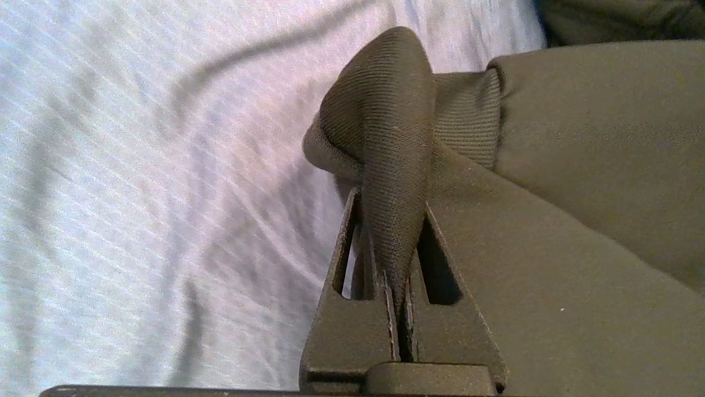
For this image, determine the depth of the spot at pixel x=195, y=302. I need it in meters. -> 0.158m.
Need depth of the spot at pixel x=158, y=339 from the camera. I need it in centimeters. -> That's 15.0cm.
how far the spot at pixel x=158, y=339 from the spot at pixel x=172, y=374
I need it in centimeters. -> Around 1.6cm.
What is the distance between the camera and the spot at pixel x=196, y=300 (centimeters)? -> Somewhere near 15.9cm.
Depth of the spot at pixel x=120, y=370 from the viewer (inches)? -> Somewhere near 5.7in.
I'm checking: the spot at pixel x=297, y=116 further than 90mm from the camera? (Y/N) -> Y.
